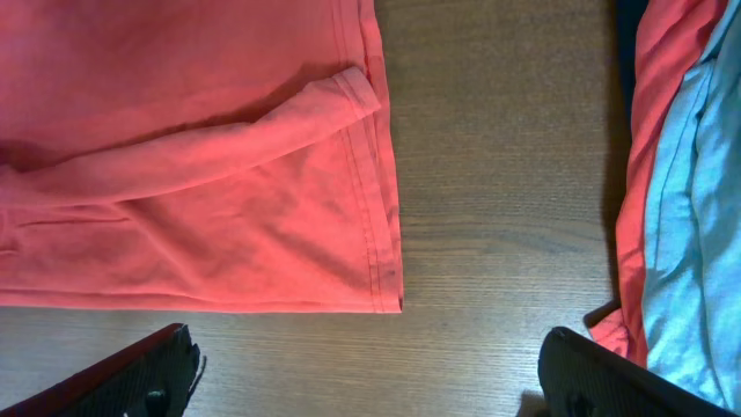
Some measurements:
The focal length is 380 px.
Q: How far is the light grey-blue garment @ <692, 200> beyond where the jaws currently end, along the gripper axis? Roughly is fine.
A: 5 inches
Q: What is the lateral distance, with direction, from the gripper tips to the light grey-blue garment @ <692, 200>? Roughly is fine.
A: 7 inches to the right
